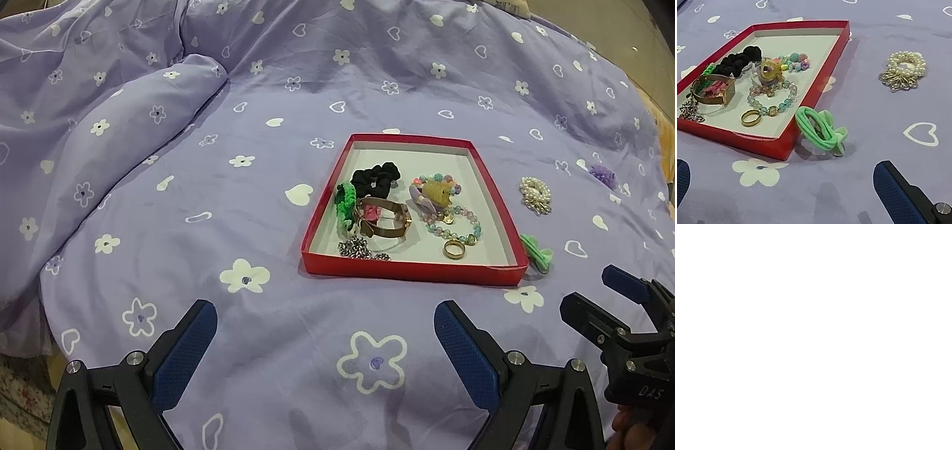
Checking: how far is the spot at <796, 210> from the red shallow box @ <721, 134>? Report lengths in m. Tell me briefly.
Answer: 0.105m
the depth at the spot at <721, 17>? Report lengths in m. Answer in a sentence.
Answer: The camera is 0.530m from the spot at <721, 17>.
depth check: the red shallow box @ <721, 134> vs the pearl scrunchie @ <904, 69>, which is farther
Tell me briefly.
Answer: the pearl scrunchie
